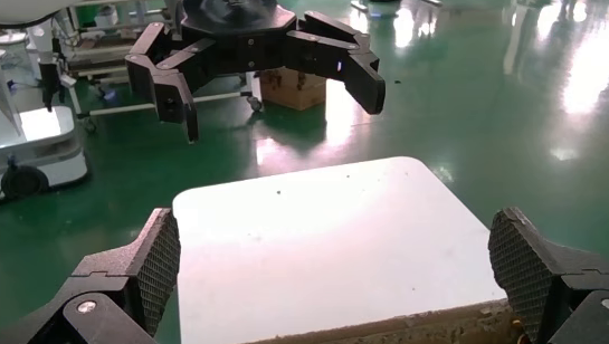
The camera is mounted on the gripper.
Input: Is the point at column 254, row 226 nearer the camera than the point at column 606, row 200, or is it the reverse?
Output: the point at column 254, row 226
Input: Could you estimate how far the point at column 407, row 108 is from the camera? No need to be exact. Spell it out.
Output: three hundred twenty-two centimetres
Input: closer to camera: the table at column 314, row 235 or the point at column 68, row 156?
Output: the table at column 314, row 235
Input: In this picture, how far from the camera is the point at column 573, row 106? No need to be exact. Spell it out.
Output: three hundred sixteen centimetres
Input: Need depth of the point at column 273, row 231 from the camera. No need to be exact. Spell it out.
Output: eighty-nine centimetres
